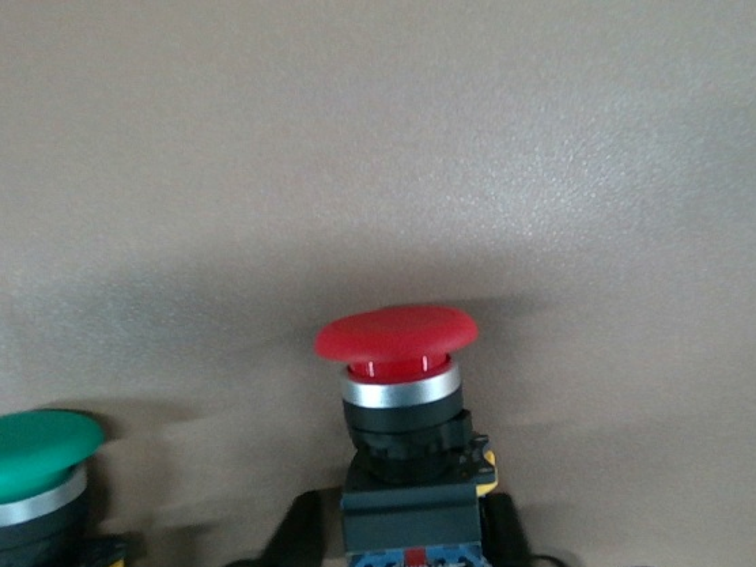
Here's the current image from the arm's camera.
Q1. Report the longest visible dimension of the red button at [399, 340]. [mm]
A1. About 38 mm.

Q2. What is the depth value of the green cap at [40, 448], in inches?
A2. About 5.1 in.

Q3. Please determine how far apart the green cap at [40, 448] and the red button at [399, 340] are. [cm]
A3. About 9.5 cm.

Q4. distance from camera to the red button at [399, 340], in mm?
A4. About 123 mm.

